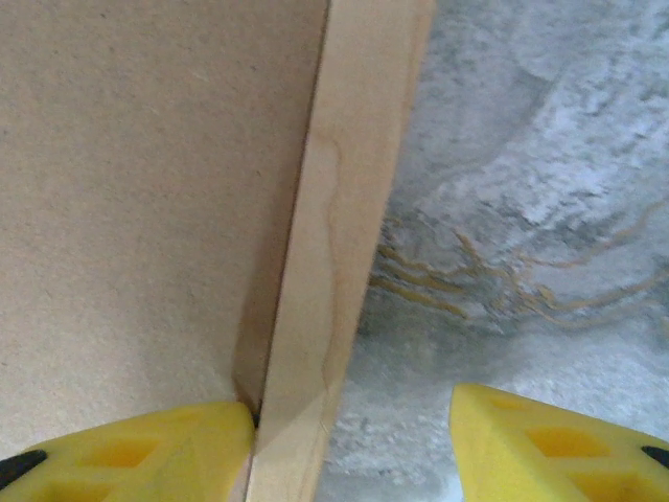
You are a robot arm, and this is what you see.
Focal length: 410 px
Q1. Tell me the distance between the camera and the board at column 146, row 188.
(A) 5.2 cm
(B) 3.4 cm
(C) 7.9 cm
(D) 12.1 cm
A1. C

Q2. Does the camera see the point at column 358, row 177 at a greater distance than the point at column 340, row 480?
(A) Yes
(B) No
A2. B

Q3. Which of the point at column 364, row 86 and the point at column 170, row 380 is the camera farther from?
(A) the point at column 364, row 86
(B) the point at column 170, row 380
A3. B

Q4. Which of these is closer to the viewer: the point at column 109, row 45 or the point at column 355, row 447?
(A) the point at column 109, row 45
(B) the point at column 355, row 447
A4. A

